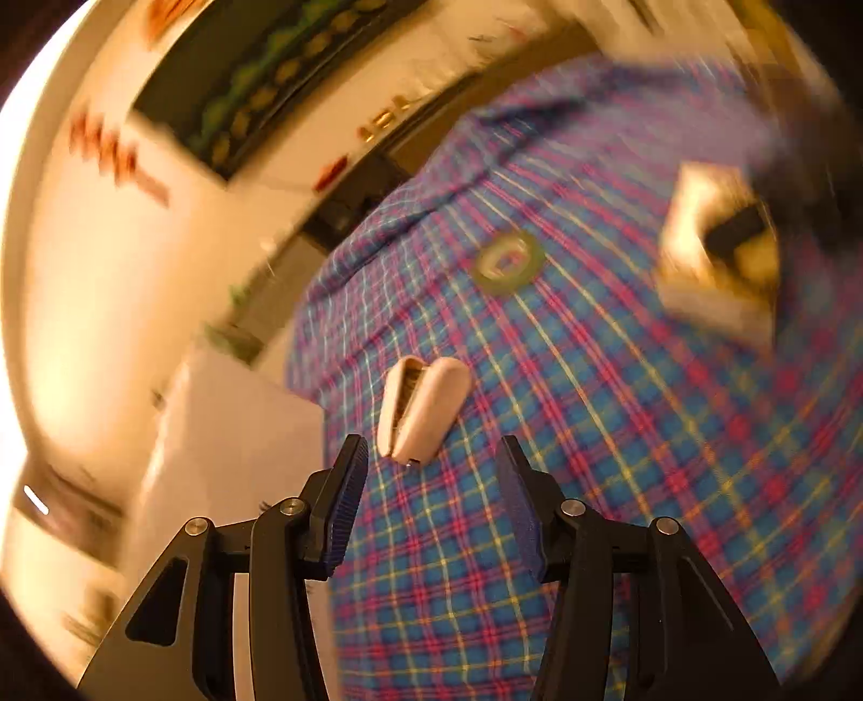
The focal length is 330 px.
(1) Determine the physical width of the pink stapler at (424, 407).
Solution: Something like 0.036 m.
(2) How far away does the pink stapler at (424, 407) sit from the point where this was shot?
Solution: 0.145 m, roughly.
